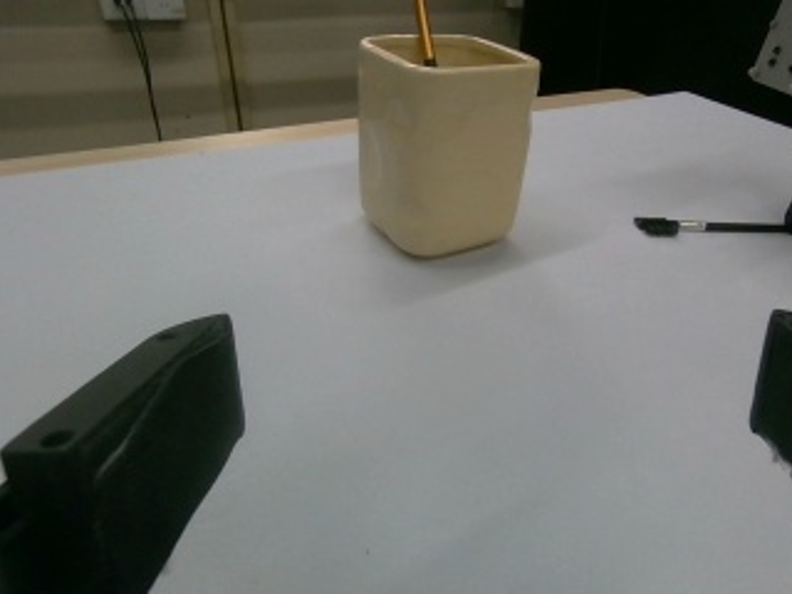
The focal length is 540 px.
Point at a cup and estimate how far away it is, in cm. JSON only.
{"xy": [449, 137], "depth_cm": 27.2}
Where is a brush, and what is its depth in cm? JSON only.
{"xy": [711, 226], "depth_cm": 38.0}
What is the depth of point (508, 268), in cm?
32.0
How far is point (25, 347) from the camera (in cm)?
23.9
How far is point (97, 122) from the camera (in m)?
1.26
